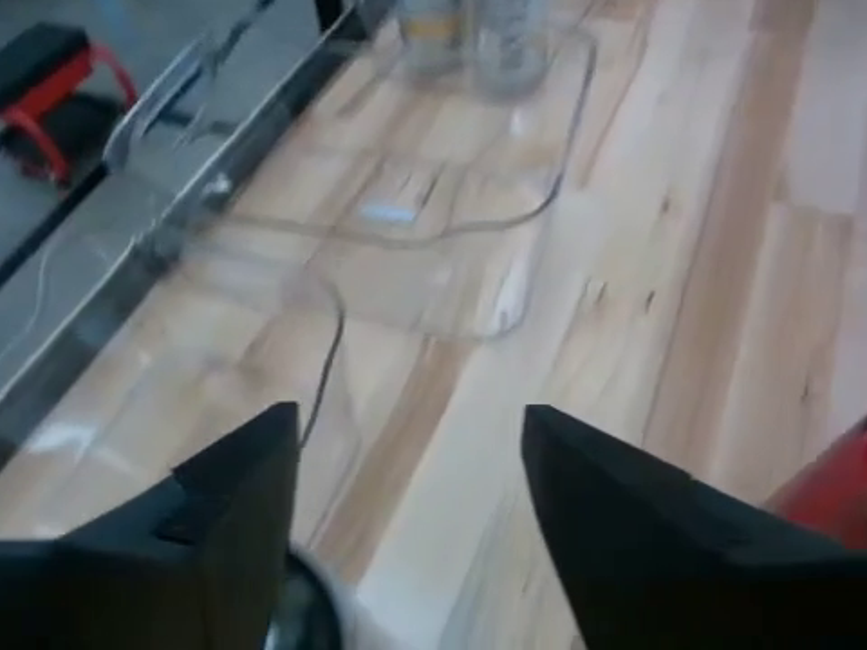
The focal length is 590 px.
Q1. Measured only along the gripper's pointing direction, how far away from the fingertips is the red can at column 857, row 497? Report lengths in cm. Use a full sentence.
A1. The gripper's remaining advance to be level with the red can at column 857, row 497 is 5.6 centimeters.

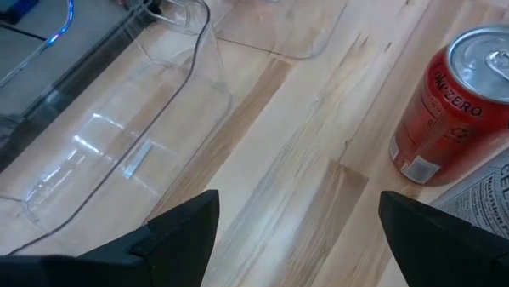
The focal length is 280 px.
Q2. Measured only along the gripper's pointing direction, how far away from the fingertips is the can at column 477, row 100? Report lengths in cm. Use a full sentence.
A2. The gripper's remaining advance to be level with the can at column 477, row 100 is 4.9 centimeters.

